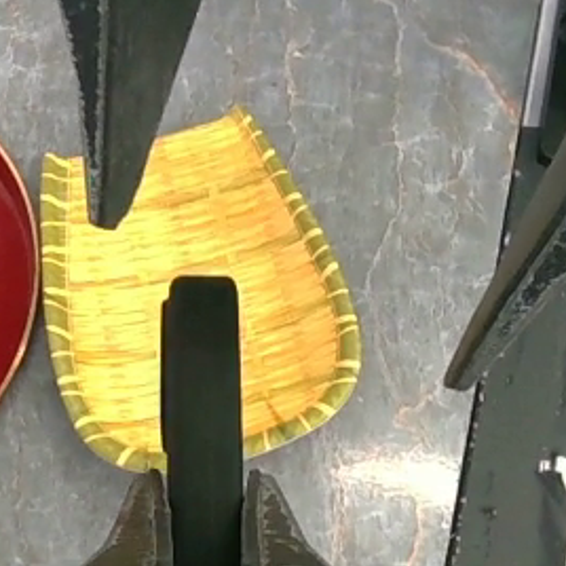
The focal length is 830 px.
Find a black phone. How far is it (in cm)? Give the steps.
Position in the image: (201, 427)
Edges: (168, 495), (242, 492)
Apparent span = √((242 - 168)² + (495 - 492)²) = 74 px
Actual span ≈ 1.1 cm
Depth = focal length × actual span / apparent span = 830 × 1.1 / 74 = 12.3 cm
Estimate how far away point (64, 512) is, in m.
0.467
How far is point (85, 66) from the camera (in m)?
0.164
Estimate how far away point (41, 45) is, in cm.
56.1
